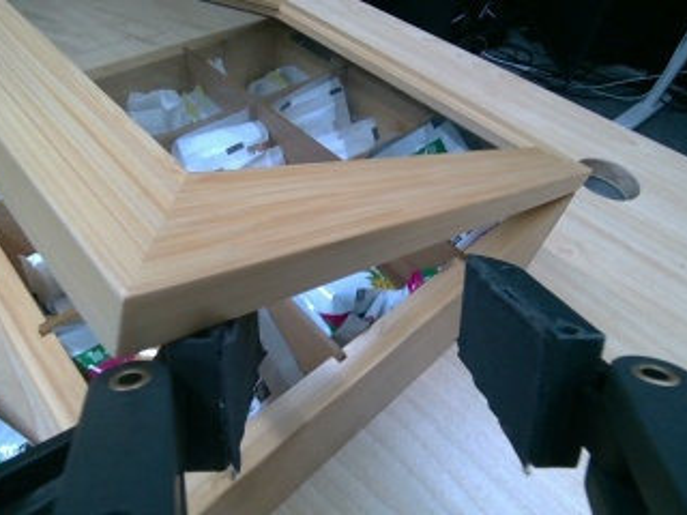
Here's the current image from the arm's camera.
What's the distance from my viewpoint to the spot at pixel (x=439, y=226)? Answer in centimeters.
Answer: Its depth is about 13.2 centimeters.
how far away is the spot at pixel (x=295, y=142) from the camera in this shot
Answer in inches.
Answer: I'd estimate 9.4 inches.
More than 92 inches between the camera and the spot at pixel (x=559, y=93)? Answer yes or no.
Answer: no
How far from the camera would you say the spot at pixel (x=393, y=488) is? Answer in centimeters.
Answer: The camera is 20.2 centimeters from the spot at pixel (x=393, y=488).
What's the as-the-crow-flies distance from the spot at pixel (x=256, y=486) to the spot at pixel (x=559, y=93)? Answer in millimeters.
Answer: Estimated: 1955 millimeters.
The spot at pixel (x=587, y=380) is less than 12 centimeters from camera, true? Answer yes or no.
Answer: yes
